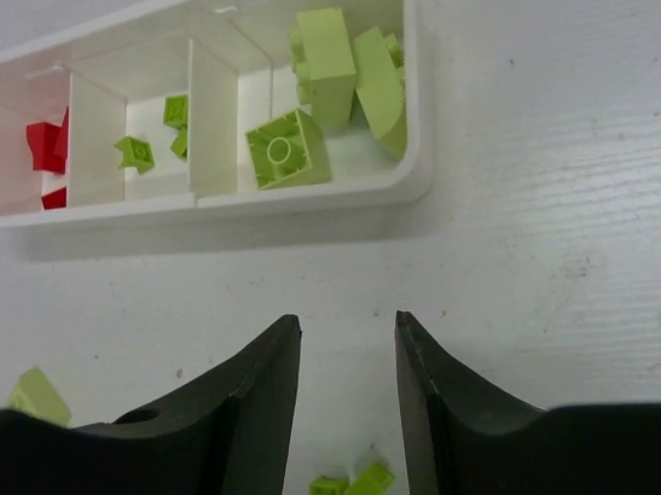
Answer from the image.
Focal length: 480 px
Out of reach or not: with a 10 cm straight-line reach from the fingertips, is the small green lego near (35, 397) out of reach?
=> yes
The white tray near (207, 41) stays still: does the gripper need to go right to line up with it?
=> no
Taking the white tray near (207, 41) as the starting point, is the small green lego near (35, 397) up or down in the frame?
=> down
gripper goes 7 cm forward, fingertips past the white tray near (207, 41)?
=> no
